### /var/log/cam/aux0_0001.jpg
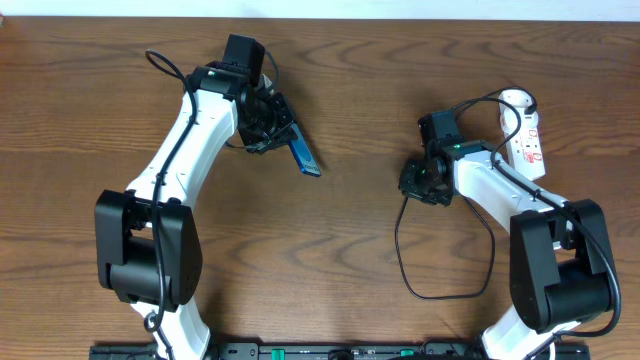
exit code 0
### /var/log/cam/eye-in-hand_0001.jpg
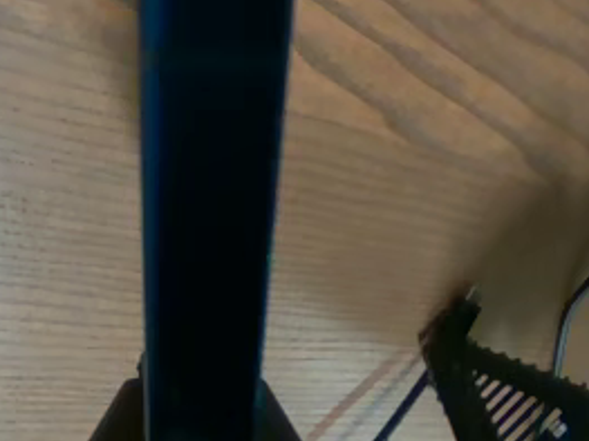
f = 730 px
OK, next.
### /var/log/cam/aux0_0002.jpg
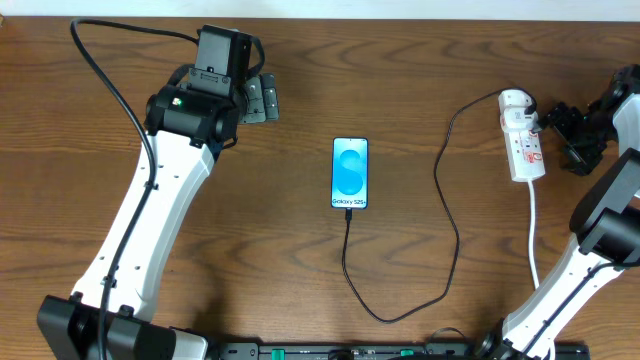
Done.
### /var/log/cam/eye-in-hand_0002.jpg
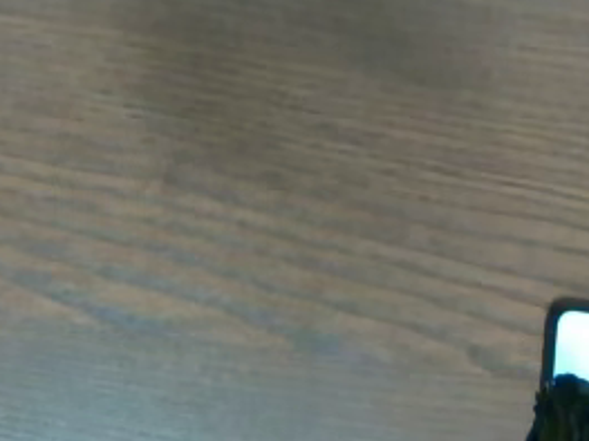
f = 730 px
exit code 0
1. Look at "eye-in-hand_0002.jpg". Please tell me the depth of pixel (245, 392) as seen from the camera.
33.2 centimeters
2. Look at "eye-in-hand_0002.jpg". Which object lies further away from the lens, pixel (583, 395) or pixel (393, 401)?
pixel (393, 401)
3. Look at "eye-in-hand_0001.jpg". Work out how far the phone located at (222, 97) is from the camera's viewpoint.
5.0 centimeters
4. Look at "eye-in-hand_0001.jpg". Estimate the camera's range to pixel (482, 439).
30.8 centimeters
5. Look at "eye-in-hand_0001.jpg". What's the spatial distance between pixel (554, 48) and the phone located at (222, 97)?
27.3 centimeters
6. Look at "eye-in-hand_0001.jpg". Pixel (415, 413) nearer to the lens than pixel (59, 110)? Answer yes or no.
no
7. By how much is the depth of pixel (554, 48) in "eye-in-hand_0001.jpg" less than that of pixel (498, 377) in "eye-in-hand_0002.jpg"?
5.6 centimeters
